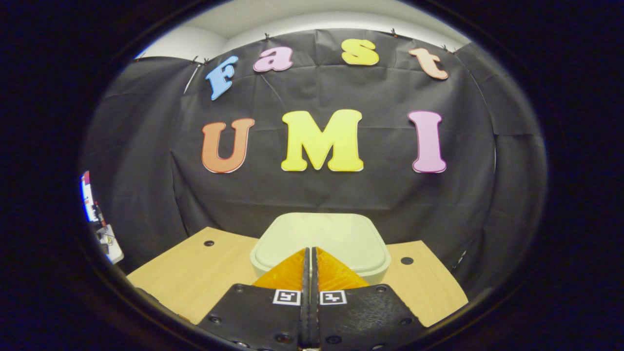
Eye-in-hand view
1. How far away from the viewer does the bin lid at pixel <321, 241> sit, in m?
Around 0.223 m.
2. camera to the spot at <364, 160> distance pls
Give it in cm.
Around 61.1 cm.
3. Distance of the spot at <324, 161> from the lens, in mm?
Around 645 mm.
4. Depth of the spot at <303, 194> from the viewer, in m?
Around 0.673 m.
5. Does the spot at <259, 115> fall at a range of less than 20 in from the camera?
No.
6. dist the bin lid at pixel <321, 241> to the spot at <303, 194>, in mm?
Around 455 mm.
